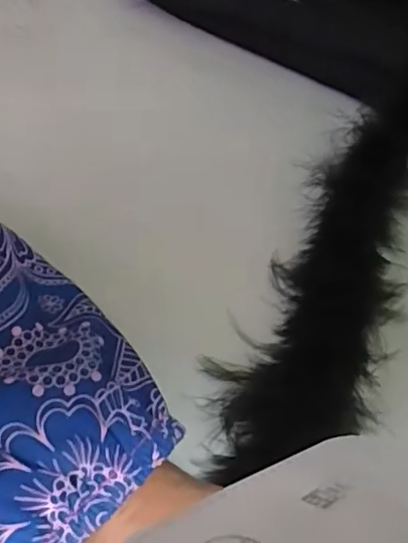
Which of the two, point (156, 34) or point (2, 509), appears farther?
point (156, 34)

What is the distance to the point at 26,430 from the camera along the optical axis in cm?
19.4

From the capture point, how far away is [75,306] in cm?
24.8

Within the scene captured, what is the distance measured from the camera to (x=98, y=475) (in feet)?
0.654

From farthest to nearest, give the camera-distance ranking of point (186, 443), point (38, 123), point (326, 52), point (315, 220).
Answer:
point (326, 52) → point (38, 123) → point (315, 220) → point (186, 443)

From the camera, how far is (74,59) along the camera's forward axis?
1.390 ft

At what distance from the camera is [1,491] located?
0.198m

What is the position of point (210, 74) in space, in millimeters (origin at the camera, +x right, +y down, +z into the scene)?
(5, -149, 439)

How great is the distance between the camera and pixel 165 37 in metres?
0.455

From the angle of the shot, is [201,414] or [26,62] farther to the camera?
[26,62]

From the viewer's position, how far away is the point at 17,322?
22.3 centimetres

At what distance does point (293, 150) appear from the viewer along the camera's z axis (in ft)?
1.276

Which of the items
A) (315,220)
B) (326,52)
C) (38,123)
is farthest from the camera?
(326,52)

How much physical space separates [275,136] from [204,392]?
0.642ft

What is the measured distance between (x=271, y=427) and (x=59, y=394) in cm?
11.1

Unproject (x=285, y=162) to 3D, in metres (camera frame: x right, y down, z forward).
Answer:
(0.052, -0.071, 0.382)

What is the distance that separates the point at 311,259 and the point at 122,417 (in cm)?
16.9

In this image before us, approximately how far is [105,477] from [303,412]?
0.370ft

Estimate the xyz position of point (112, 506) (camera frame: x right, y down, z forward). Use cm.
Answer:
(-3.0, 7.7, 19.8)

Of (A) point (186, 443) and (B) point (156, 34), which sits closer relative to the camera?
(A) point (186, 443)

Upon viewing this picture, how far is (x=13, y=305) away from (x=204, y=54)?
30.1cm

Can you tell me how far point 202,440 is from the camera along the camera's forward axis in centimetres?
26.8

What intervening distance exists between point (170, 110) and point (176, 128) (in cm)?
1.8
